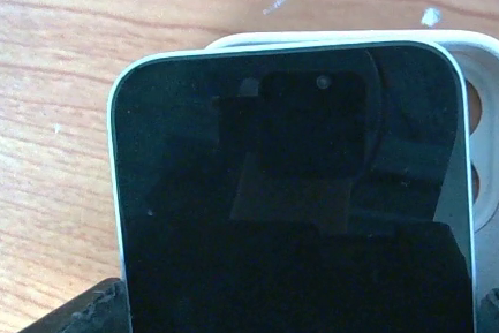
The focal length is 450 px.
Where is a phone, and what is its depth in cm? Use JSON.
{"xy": [293, 181], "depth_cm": 8.7}
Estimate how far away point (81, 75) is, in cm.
12.6
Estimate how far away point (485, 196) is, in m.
0.101
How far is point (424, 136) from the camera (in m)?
0.085
